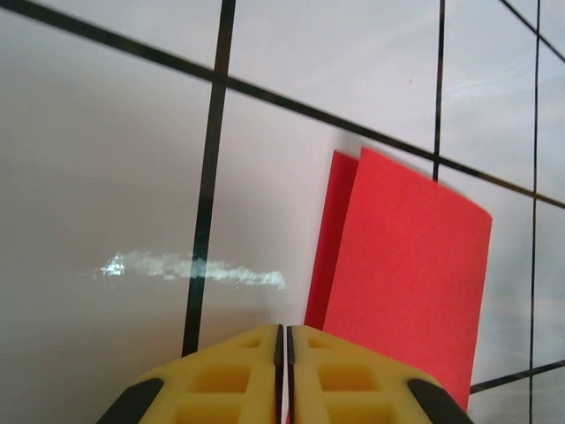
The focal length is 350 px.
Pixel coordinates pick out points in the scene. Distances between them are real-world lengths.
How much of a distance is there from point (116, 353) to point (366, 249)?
0.081 m

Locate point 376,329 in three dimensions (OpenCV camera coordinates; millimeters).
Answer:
(34, 41, 122)

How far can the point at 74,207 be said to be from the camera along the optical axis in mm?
74

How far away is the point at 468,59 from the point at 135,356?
0.600 feet

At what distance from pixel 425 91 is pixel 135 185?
4.81 inches

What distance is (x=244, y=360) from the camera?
0.234 ft

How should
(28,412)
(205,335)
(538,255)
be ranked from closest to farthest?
(28,412) → (205,335) → (538,255)

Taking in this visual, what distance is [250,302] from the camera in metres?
0.096

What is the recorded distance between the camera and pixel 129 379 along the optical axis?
0.078 m

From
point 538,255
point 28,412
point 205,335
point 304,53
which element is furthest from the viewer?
point 538,255

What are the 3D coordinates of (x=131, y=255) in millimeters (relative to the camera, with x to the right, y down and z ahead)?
(-34, 10, 80)

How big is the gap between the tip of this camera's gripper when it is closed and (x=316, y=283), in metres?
0.022

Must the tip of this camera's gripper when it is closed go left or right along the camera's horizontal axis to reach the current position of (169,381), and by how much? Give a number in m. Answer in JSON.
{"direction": "left", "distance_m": 0.022}

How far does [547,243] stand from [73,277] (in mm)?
248

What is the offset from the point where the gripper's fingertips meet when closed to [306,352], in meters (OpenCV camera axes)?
(0.004, -0.005, -0.019)

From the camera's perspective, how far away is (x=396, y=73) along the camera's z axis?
134 millimetres

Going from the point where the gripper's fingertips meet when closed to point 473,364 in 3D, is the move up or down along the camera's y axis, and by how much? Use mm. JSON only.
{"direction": "down", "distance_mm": 35}

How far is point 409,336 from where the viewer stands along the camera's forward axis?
13.2 centimetres

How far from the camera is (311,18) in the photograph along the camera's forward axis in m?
0.111

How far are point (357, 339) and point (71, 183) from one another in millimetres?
96

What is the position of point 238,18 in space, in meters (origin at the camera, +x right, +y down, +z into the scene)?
(-0.012, -0.054, 0.097)

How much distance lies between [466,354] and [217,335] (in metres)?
0.122

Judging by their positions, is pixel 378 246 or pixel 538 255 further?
pixel 538 255

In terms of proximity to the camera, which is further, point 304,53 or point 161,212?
point 304,53

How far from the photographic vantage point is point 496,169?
0.177 meters

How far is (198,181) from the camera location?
0.089 m

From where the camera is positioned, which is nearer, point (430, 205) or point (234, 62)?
point (234, 62)
